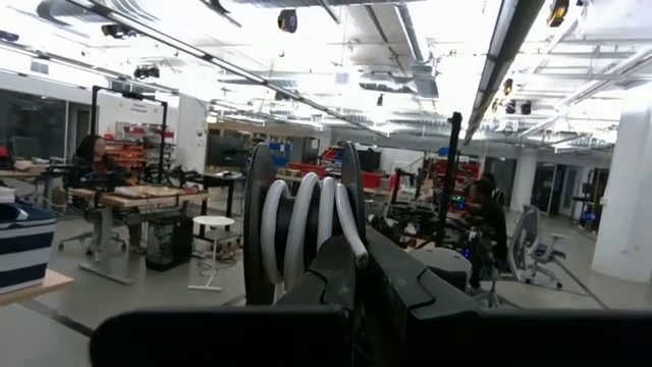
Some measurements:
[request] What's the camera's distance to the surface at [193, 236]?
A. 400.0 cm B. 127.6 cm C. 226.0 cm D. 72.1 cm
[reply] A
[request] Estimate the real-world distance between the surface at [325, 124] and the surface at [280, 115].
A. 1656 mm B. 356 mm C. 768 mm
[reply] C
